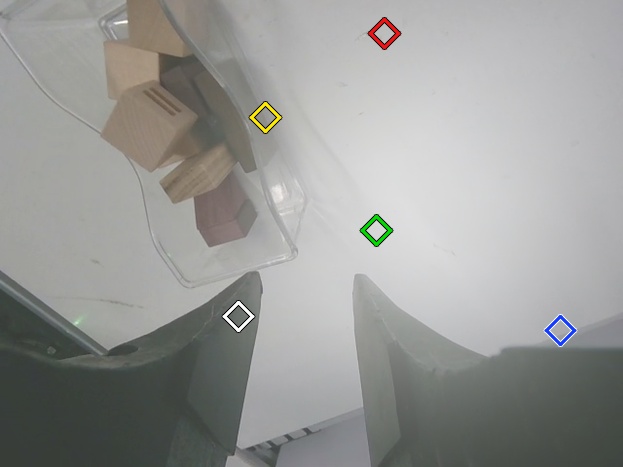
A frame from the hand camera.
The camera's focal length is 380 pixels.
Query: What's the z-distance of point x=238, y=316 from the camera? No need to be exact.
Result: 0.11 meters.
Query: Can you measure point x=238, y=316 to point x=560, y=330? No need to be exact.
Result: 0.29 meters.
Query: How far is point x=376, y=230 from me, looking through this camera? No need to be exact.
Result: 0.27 meters.
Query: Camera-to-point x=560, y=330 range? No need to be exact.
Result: 0.30 meters.
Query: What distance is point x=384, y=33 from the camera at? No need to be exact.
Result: 0.21 meters.
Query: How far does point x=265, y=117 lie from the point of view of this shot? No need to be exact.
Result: 0.24 meters.
